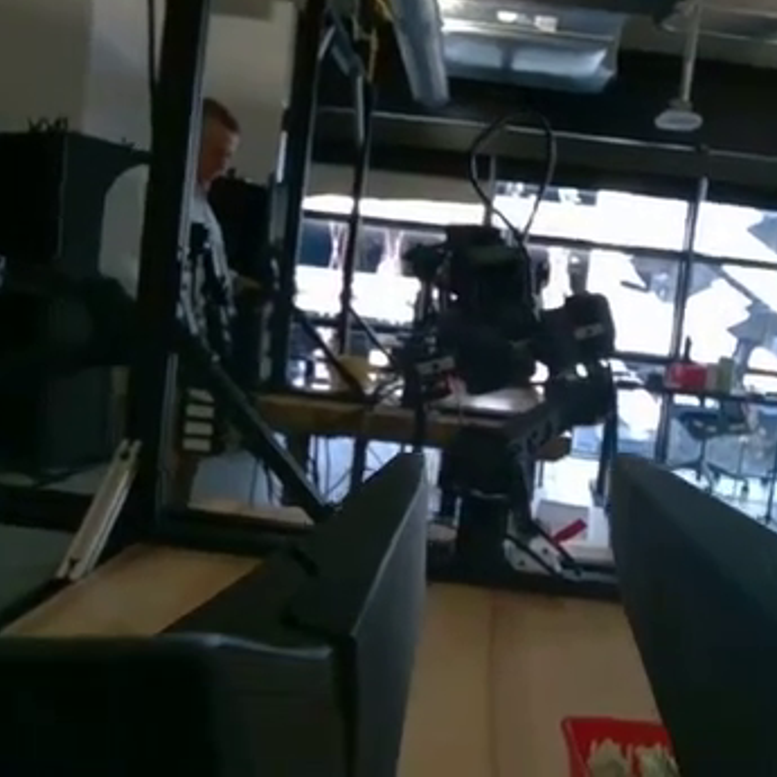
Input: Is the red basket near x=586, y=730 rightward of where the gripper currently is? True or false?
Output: True.
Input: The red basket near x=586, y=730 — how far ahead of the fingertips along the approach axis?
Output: 220 mm.
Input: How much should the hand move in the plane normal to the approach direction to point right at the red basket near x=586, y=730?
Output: Right: 59 mm; down: 283 mm.
